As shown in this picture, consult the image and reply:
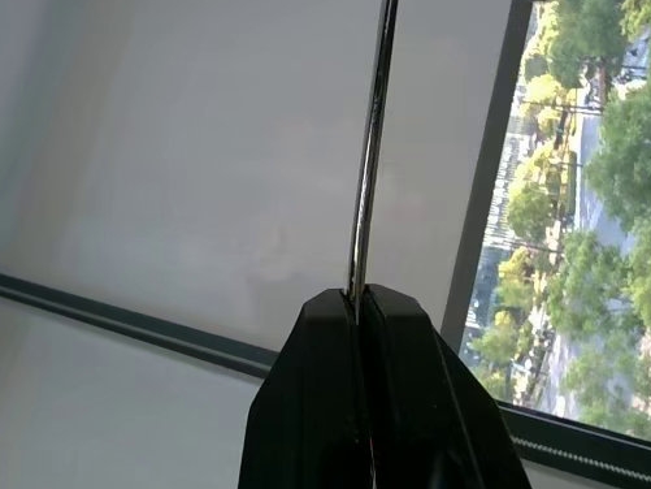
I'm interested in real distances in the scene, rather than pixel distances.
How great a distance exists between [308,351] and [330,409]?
11 mm

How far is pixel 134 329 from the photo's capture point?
622mm

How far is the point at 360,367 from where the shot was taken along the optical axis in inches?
2.75

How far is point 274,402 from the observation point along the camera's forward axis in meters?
0.069

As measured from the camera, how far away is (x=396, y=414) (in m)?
0.064

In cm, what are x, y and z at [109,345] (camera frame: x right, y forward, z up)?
(-26.7, 63.0, -12.6)

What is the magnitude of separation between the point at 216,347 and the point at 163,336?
2.82 inches

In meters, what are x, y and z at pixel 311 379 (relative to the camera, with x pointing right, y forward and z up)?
(-0.002, 0.067, -0.018)

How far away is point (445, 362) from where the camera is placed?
74 mm

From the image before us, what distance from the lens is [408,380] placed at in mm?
67

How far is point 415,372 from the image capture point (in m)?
0.069

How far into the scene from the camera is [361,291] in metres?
0.098

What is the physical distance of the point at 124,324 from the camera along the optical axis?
0.627 meters

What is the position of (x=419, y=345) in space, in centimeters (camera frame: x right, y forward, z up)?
(1.4, 7.5, -1.5)
